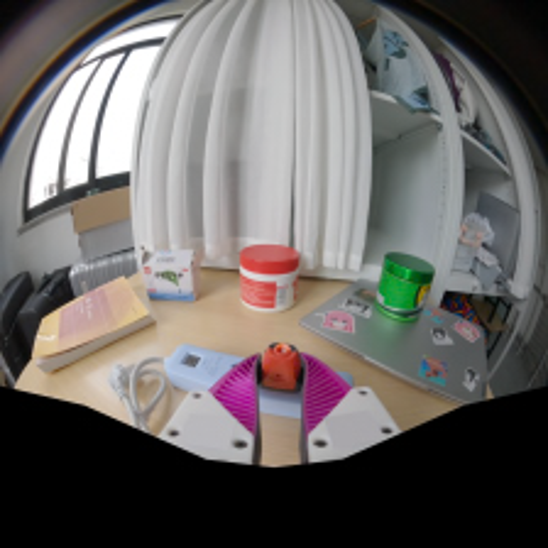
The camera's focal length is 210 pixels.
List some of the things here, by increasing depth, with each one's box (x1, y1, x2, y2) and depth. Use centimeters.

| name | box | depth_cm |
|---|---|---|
| white power cable | [110, 357, 166, 433] | 15.4 |
| light blue power strip | [164, 345, 352, 418] | 18.5 |
| silver laptop | [301, 279, 487, 404] | 20.8 |
| green jar | [377, 252, 435, 320] | 27.5 |
| white jar with red lid | [240, 245, 298, 311] | 31.0 |
| small white box | [142, 250, 198, 301] | 34.1 |

